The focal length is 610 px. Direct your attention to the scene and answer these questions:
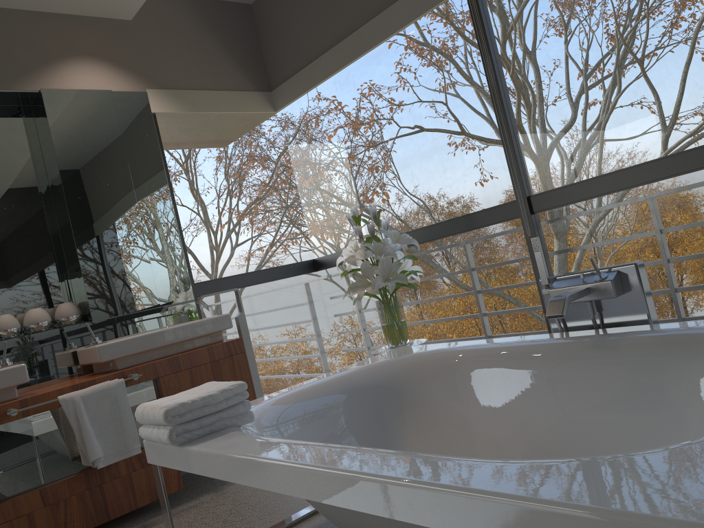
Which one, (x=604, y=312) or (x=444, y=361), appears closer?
(x=604, y=312)

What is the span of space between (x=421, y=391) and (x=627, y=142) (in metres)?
2.70

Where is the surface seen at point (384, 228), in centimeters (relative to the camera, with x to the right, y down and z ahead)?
(17, -16, 326)

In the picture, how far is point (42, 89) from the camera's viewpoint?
11.1 ft

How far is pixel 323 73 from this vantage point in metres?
3.96

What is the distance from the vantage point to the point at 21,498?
2615mm

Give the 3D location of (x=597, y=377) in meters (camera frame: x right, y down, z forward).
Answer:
(0.82, 0.40, 2.02)

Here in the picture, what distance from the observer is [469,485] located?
1.04 meters

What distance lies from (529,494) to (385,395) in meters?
1.63

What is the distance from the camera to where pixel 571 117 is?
15.6 metres

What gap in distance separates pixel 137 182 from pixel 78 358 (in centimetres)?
109

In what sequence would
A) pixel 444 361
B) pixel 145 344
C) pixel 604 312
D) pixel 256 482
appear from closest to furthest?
pixel 256 482 → pixel 604 312 → pixel 444 361 → pixel 145 344

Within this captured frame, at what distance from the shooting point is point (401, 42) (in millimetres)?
5777

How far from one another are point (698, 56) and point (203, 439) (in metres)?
3.82

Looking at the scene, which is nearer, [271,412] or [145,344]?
[271,412]

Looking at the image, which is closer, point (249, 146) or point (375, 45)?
point (375, 45)

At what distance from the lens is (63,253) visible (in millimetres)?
3540

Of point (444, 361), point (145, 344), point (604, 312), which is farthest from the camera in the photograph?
point (145, 344)

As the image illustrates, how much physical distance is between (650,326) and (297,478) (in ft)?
4.33

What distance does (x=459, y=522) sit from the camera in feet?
3.44

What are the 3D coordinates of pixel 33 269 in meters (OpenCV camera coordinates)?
(-1.79, 0.06, 3.42)

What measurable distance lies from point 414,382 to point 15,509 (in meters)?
1.78

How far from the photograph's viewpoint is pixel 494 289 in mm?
6705
